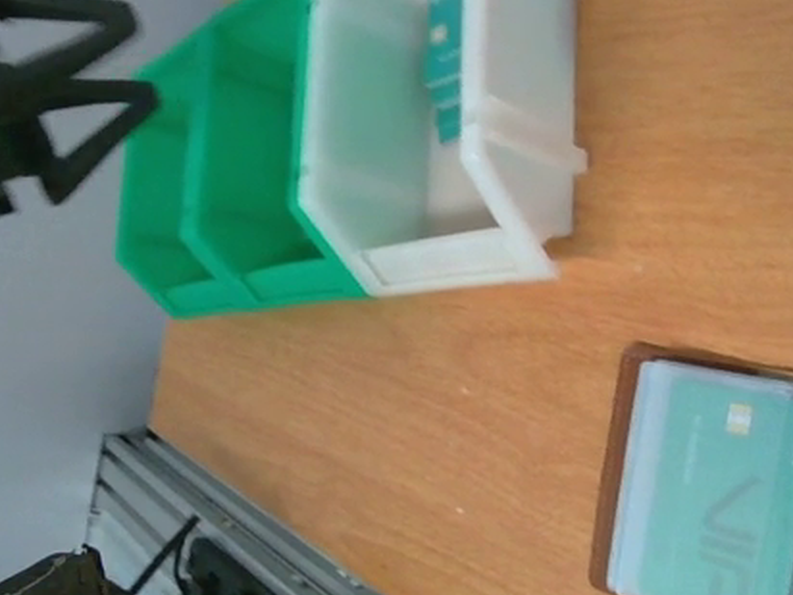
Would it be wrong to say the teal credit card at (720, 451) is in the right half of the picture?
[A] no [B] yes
[A] no
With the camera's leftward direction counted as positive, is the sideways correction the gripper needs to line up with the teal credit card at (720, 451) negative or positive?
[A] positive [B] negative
[B] negative
